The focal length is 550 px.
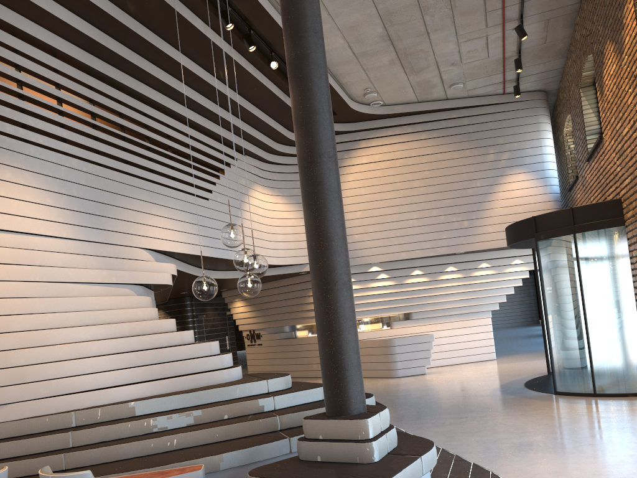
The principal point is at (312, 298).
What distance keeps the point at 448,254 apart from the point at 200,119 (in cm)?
644

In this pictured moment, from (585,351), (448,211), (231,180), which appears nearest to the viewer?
(585,351)

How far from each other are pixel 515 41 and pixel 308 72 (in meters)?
6.72

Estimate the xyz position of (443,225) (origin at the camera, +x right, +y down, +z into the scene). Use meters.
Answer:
(3.03, -1.67, 12.60)

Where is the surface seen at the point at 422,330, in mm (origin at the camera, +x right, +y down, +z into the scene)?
(2782, 820, 13880)

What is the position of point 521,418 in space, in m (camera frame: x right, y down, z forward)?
(2.71, 1.55, 7.09)

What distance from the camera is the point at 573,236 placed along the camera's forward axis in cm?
800

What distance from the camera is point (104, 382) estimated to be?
6.14m

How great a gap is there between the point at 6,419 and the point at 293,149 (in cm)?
892

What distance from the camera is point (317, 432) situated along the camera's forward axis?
15.8ft

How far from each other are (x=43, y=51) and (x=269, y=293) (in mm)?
9297

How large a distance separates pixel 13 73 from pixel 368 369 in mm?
9483

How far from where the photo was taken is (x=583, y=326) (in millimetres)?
8011

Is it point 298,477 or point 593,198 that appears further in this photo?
point 593,198

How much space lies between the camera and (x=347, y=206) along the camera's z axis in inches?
507

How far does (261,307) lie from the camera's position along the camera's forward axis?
15767mm

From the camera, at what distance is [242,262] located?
3619 millimetres

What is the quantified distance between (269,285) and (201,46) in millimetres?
7841

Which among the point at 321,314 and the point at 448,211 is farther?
the point at 448,211

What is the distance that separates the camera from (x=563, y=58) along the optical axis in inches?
429

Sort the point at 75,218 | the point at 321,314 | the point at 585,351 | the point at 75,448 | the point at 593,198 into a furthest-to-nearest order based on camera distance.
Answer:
the point at 593,198 → the point at 585,351 → the point at 75,218 → the point at 75,448 → the point at 321,314

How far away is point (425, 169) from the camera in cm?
1267
